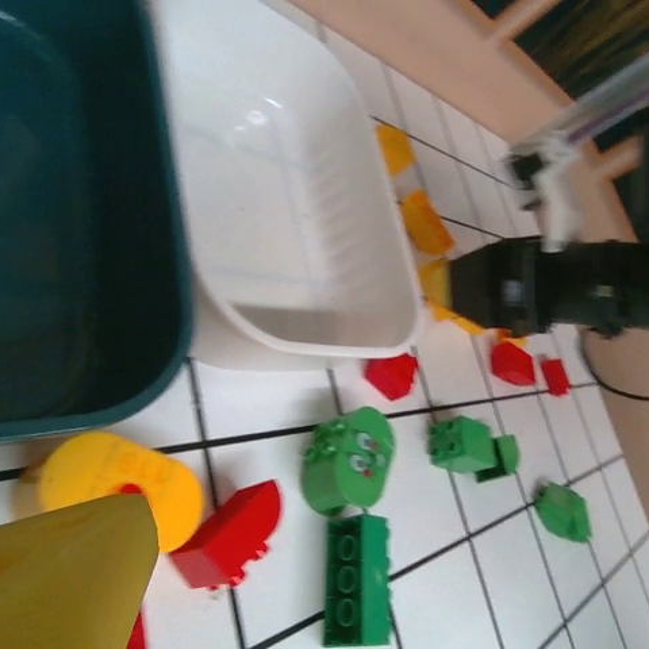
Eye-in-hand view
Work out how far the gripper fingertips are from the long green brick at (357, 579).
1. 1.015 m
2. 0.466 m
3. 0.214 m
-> 3
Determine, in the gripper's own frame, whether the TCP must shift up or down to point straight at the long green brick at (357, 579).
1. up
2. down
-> 2
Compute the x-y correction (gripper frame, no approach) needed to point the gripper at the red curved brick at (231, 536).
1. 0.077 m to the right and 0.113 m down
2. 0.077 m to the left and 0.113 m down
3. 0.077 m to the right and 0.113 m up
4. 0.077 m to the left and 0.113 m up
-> 2
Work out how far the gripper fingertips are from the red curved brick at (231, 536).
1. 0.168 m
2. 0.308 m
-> 1
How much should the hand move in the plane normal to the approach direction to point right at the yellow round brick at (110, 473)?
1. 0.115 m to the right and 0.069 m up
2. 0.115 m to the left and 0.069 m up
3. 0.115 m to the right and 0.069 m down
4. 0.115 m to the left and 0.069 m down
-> 4
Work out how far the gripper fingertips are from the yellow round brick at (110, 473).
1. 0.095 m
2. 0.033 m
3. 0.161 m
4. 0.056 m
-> 3
